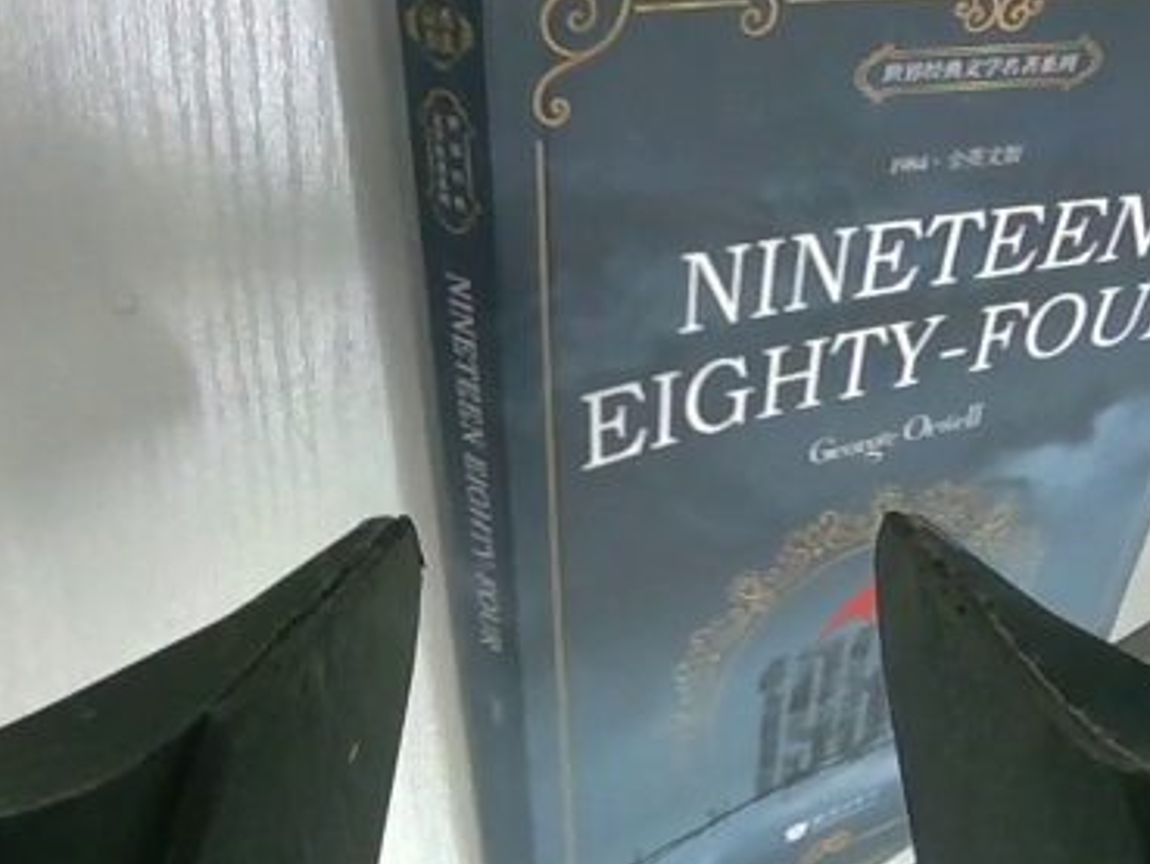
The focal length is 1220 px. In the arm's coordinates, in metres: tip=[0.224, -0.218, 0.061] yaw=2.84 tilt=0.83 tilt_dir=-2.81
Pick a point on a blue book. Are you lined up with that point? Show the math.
Blue book: at (830, 194)
Spot straight below the gripper: (497, 460)
Offset right in the image ≈ 0.047 m
Offset up in the image ≈ 0.033 m
Image right, in the arm's axes = (cos(yaw), sin(yaw)) = (cos(2.84), sin(2.84)) = (-0.955, 0.297)
Image up, in the arm's axes = (-sin(yaw), cos(yaw)) = (-0.297, -0.955)
Move = offset right × image right + offset up × image up = 0.047 × (-0.955, 0.297) + 0.033 × (-0.297, -0.955) = (-0.055, -0.018) m
Target = tip + move = (0.224, -0.218) + (-0.055, -0.018) = (0.169, -0.236) m
Length of the move = √((-0.055)² + (-0.018)²) = 0.058 m
Lined up (within 0.02 m)? 0.058 ≥ 0.02, so no
